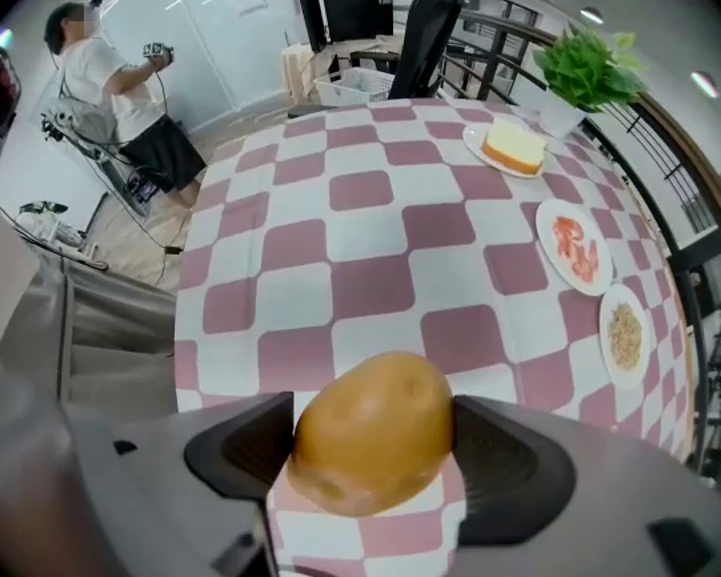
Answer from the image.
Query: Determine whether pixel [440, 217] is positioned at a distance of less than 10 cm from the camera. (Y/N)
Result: N
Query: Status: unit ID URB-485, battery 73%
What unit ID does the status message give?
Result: URB-485
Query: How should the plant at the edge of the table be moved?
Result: Grip it by its white pot rather than by the leaves, and keep it upright.
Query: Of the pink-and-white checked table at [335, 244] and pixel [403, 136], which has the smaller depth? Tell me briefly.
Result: Looks like the pink-and-white checked table at [335, 244].
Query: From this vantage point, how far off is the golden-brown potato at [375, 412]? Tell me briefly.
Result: Estimated at 6.3 cm.
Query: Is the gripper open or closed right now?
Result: Closed around an object
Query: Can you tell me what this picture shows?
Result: A gripper holds a potato-like object above a table with a checked cloth, with plates of food and a potted plant on the table and a person standing in the background.
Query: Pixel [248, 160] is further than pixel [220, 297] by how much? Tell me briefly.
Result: 8.8 cm.
